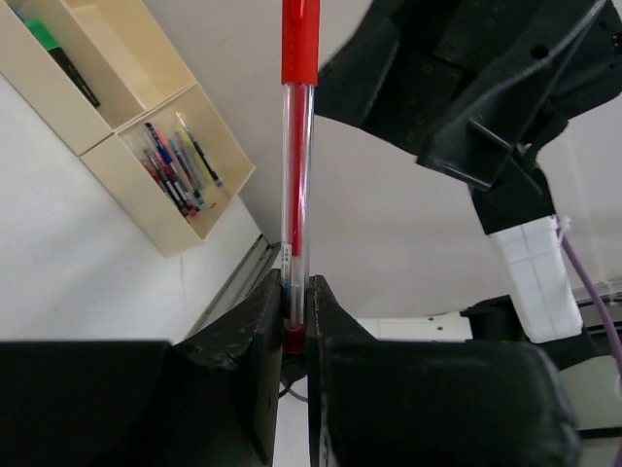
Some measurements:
Which is further off, the point at 543,230 or the point at 191,293? Format: JSON
=> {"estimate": "point at 191,293"}
How far does the camera sit from the point at 54,70 in centimetres? Format: JSON
=> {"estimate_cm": 39.1}
Of the point at 490,51 and the point at 431,150, which has the smaller depth? Format: JSON
=> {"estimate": "point at 431,150"}
Would the point at 365,163 be more than 140cm from the camera in this shot? Format: JSON
=> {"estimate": false}
what is distance between the point at 54,70 and the point at 24,53
Give it in centimetres. Format: JSON
=> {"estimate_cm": 3.2}
Along the viewing direction, how far away is the point at 24,53 in centimetres? Format: JSON
=> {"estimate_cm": 38.7}
